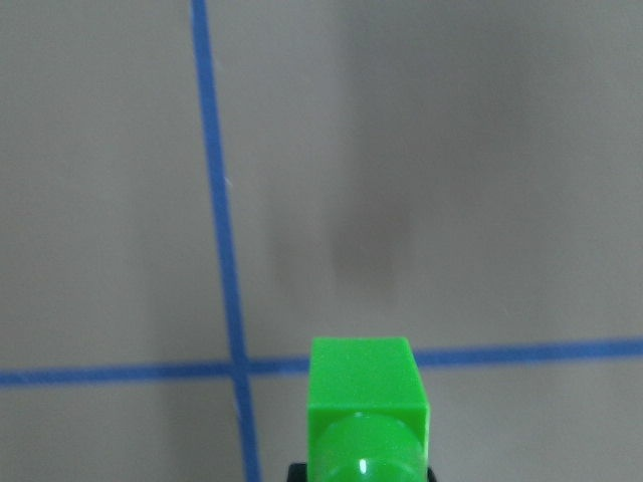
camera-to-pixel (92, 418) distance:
29cm
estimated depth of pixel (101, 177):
28cm
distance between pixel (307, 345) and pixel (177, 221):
11cm
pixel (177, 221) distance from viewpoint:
27cm
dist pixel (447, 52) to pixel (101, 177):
21cm
